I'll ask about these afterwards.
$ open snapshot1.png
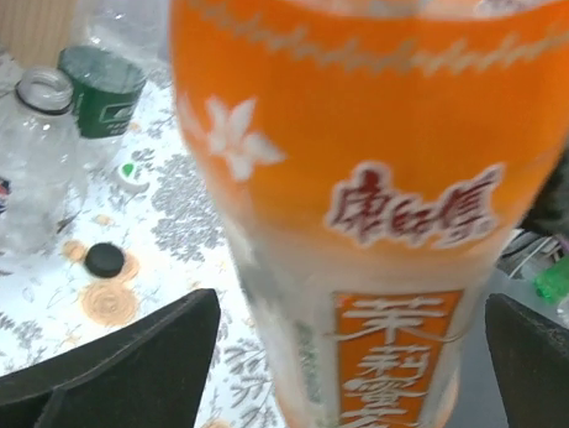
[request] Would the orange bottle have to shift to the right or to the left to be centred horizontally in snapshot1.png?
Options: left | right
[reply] left
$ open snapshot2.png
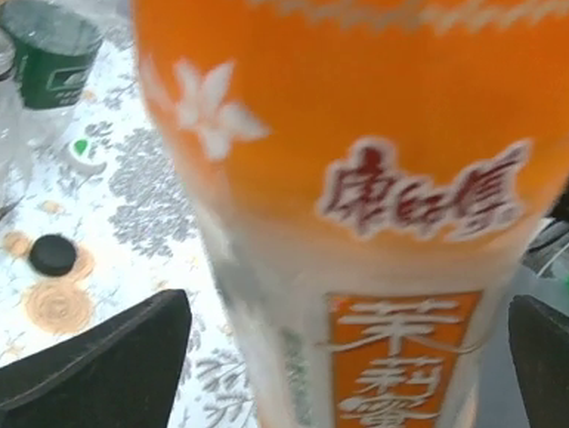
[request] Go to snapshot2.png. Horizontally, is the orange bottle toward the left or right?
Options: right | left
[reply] right
